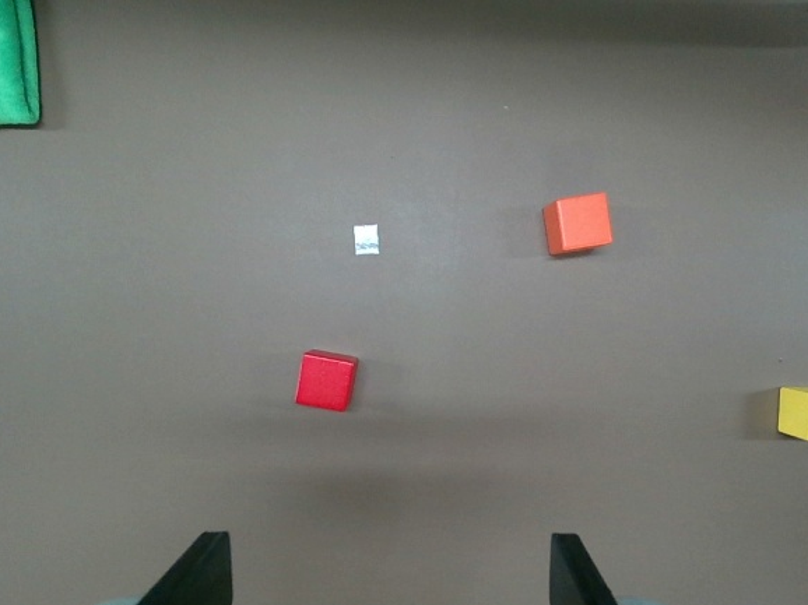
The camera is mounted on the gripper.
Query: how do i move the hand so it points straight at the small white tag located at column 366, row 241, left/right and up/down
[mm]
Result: left 51 millimetres, up 130 millimetres
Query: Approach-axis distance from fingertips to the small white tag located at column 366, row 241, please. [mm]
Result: about 403 millimetres
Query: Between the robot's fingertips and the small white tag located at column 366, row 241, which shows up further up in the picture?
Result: the small white tag located at column 366, row 241
